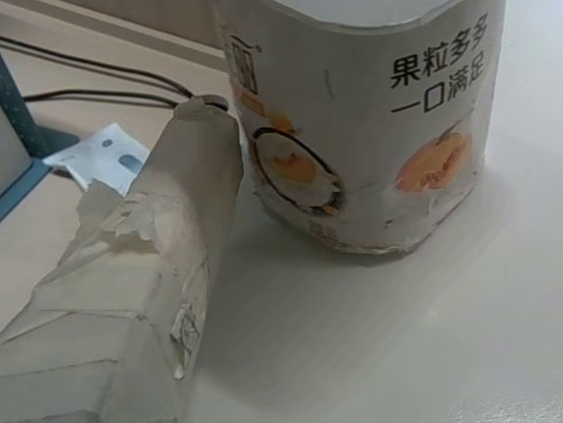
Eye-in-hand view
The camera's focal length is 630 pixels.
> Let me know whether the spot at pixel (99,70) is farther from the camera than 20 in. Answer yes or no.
Yes.
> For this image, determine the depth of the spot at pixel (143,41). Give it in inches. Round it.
39 in.
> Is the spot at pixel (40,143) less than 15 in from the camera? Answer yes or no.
No.
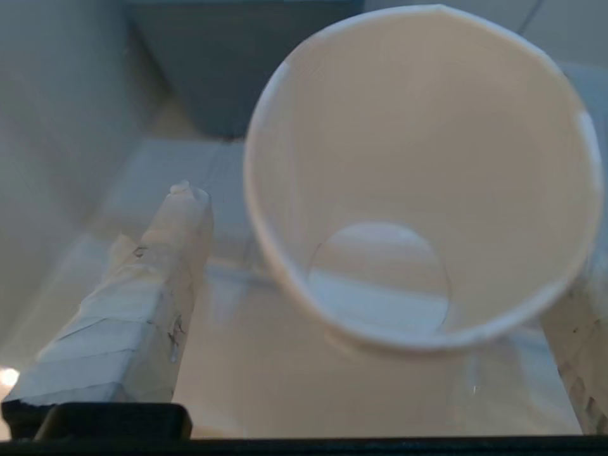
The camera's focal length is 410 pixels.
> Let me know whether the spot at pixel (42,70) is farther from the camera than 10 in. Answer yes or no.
No.
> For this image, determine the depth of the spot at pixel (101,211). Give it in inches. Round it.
8 in.
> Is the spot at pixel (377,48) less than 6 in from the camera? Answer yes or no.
Yes.
